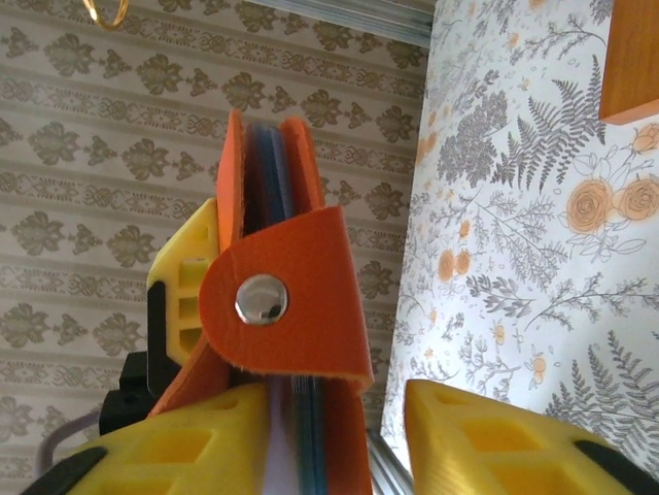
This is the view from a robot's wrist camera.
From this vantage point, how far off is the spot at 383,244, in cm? Roughly 72.1 centimetres from the viewpoint.
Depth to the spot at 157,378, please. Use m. Roughly 0.133 metres.
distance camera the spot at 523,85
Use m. Roughly 0.393 metres.
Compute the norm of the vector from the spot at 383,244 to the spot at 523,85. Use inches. Straight line: 14.8 inches.
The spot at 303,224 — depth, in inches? 3.1 inches from the camera.
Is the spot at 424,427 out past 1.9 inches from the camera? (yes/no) yes
